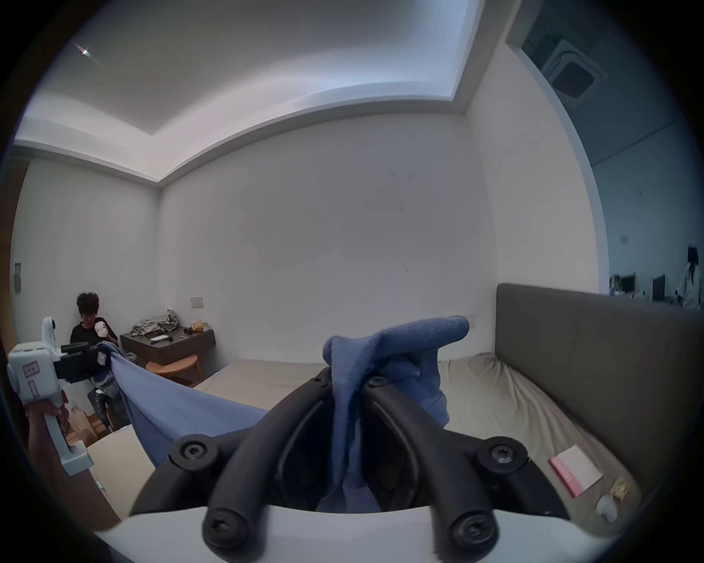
sensor-to-point (x=226, y=386) distance = 1.05 m
farther of point (x=444, y=452) and point (x=261, y=381) = point (x=261, y=381)
point (x=395, y=138) depth value = 1.28 m
point (x=371, y=133) distance to camera = 1.30 m
